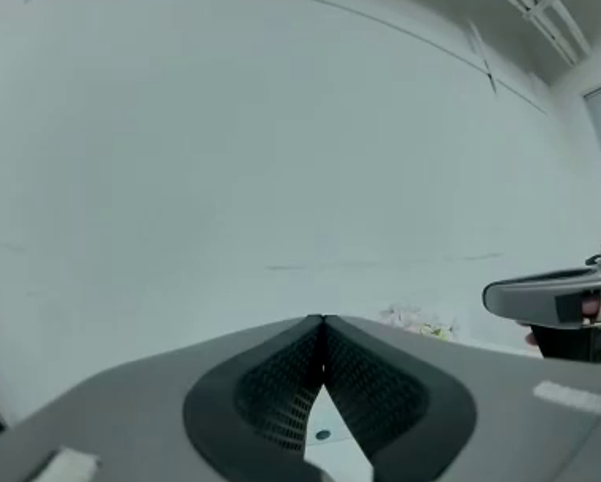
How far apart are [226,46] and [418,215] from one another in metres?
0.85

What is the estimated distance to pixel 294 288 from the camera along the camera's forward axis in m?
0.61

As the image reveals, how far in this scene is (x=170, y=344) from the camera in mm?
524

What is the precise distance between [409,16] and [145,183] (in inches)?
58.17

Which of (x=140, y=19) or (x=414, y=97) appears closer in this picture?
(x=140, y=19)

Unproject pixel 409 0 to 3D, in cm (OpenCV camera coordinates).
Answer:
(63.2, -140.2, 90.9)

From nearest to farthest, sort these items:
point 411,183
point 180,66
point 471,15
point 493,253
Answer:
point 180,66 < point 411,183 < point 493,253 < point 471,15

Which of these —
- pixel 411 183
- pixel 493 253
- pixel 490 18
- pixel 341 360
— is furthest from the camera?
pixel 490 18

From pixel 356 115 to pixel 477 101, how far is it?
33.31 inches

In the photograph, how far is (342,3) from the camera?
2.457 ft

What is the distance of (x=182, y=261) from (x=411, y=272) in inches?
25.65

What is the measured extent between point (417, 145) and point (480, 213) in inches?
16.41

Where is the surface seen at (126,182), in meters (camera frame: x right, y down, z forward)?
(-0.434, -0.133, 0.516)

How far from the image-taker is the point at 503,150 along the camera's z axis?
3.157ft

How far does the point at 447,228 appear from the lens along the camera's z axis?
2.561ft

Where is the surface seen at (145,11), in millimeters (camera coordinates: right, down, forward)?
(-558, -758, 525)

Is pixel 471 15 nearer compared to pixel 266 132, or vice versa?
pixel 266 132

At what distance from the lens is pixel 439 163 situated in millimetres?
799

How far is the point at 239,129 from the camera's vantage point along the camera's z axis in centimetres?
60.2

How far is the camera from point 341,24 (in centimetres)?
73.4

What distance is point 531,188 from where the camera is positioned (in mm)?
1027

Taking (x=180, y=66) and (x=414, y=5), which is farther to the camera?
(x=414, y=5)

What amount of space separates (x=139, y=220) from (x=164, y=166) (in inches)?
5.80
